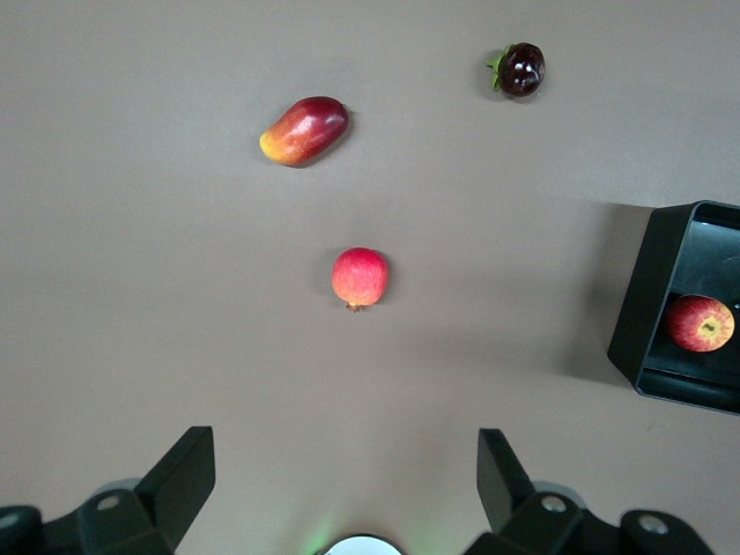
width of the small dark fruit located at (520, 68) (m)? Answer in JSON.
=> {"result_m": 0.062}
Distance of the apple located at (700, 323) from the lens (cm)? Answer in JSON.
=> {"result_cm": 56.1}
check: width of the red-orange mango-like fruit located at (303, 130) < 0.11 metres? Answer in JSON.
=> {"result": true}
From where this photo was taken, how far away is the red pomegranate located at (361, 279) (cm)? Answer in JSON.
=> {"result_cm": 58.3}
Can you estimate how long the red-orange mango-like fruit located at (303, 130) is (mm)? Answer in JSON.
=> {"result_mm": 114}
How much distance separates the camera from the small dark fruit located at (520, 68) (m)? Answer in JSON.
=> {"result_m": 0.540}
